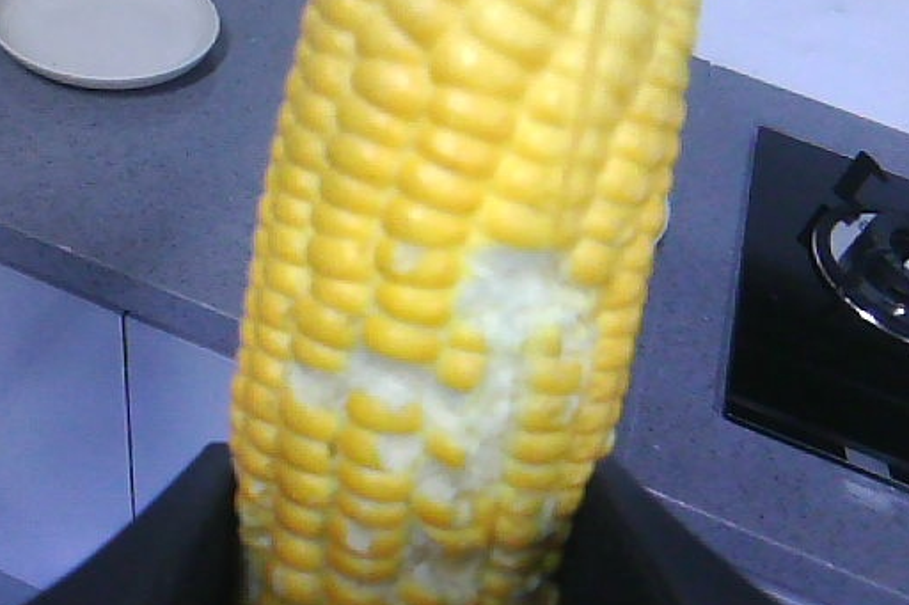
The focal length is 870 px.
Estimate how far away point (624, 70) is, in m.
0.08
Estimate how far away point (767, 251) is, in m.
0.74
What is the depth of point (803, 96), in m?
0.95
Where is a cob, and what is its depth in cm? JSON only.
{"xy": [476, 141], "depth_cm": 8.3}
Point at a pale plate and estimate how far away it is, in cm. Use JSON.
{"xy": [102, 23], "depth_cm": 77.6}
